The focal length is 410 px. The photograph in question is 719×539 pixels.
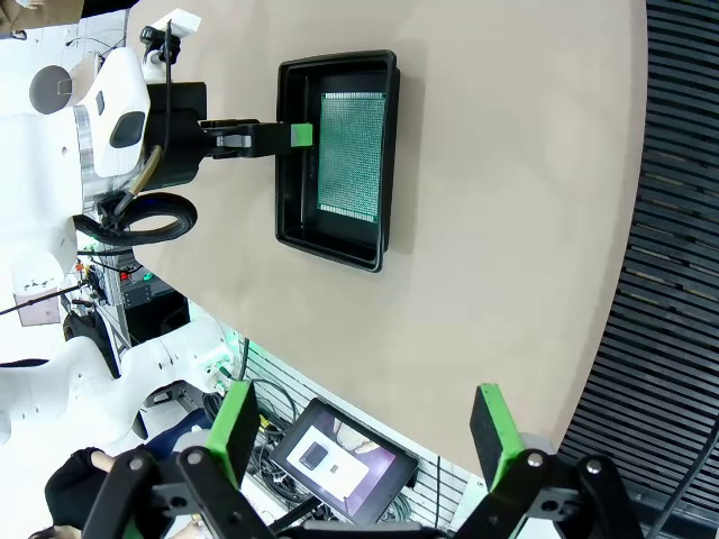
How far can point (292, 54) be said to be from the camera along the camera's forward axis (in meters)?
0.380

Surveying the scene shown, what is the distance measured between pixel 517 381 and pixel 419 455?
0.356m

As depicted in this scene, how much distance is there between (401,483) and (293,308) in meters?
0.351

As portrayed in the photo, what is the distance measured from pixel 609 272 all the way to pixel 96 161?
368 mm

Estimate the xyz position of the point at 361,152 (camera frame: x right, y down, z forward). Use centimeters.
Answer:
(0.2, -12.0, 36.0)

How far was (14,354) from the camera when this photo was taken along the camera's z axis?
2149 millimetres

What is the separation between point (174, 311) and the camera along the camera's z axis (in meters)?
2.744

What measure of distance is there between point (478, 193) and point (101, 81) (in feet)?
0.971

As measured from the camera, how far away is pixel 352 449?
66.1cm

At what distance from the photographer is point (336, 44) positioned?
341 millimetres

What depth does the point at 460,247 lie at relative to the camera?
0.323 m

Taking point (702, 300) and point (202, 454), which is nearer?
point (202, 454)

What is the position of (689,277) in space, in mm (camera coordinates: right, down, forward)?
(208, -2, 192)

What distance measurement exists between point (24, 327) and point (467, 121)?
3.196 m

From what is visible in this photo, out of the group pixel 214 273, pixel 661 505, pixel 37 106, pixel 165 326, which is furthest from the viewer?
pixel 165 326

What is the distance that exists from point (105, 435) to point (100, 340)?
121.0 cm

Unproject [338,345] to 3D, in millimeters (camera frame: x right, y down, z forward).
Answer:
(-23, 73, 454)

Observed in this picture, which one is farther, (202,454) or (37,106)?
(37,106)

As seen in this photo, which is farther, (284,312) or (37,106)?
(37,106)

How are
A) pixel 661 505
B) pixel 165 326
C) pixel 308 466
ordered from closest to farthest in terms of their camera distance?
pixel 661 505, pixel 308 466, pixel 165 326

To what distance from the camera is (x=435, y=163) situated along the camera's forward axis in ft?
1.036

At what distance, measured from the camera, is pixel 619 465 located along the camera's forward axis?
24.4 cm

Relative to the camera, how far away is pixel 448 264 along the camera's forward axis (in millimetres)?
334
